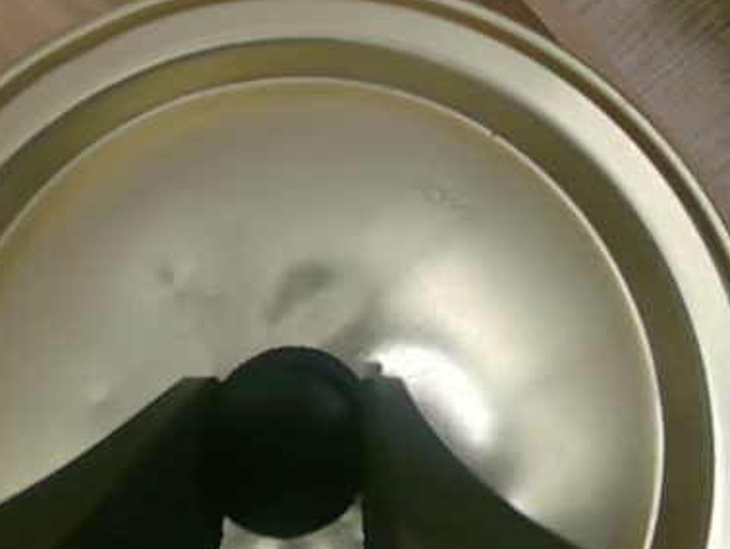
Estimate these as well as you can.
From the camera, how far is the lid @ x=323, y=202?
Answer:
The range from the camera to the lid @ x=323, y=202 is 14.5 centimeters.
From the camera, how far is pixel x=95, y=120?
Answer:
Pixel x=95, y=120 lies at roughly 14.6 centimeters from the camera.
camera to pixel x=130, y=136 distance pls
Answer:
Pixel x=130, y=136 is at a depth of 14.8 centimeters.
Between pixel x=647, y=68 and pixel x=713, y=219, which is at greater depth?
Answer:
In this photo, of pixel x=647, y=68 and pixel x=713, y=219, the more distant one is pixel x=647, y=68.
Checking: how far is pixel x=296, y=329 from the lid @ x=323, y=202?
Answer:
The direct distance between pixel x=296, y=329 and the lid @ x=323, y=202 works out to 2.5 centimeters.
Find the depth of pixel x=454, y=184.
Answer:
Relative to the camera, pixel x=454, y=184 sits at a depth of 14.6 centimeters.
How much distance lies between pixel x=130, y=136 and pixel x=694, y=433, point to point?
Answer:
The distance of pixel x=130, y=136 from pixel x=694, y=433 is about 12.3 centimeters.
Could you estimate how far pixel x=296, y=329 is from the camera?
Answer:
Pixel x=296, y=329 appears at a camera distance of 14.2 centimeters.
